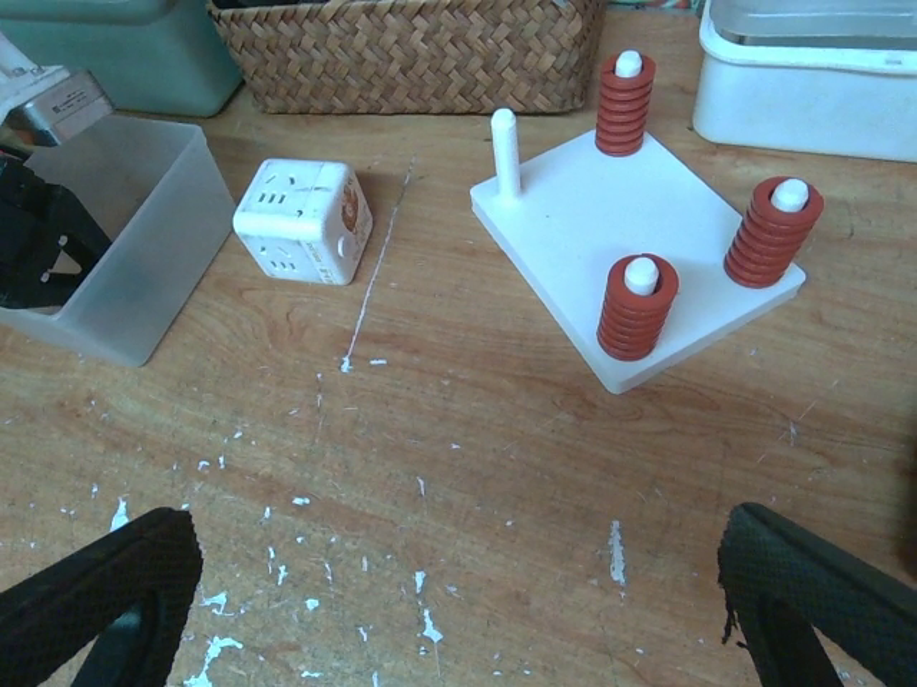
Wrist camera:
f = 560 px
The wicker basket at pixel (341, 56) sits 370 mm from the gripper's fingertips.
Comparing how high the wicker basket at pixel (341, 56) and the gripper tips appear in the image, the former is higher.
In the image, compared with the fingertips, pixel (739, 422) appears higher.
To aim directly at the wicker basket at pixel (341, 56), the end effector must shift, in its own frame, up.
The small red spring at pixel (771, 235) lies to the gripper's right.
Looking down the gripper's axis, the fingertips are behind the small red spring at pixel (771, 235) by 182 mm.
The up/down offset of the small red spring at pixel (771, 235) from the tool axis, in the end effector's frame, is 1 mm up.
